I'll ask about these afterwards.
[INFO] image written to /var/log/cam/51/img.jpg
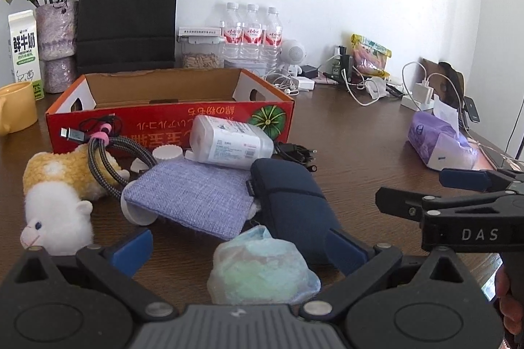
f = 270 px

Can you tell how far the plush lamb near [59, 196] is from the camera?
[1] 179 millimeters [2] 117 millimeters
1

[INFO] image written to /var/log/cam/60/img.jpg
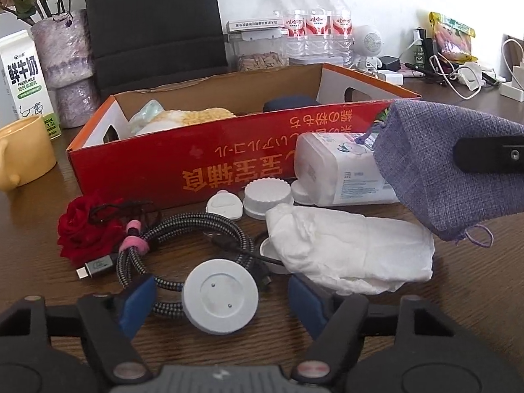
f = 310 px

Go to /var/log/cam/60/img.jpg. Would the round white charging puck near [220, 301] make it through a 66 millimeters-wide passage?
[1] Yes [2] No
1

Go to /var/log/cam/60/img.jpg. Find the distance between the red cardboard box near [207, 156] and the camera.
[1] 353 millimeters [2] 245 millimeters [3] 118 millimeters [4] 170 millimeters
2

